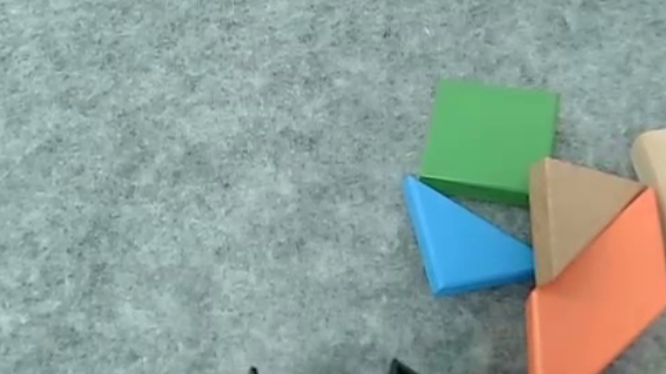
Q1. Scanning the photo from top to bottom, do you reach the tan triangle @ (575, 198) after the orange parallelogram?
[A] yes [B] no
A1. B

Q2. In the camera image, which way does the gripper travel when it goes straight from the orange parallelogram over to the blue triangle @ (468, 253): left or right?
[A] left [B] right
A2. A

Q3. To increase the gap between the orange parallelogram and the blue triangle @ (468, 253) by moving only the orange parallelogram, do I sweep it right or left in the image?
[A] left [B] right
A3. B

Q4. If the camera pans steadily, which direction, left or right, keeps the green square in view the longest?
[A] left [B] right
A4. B

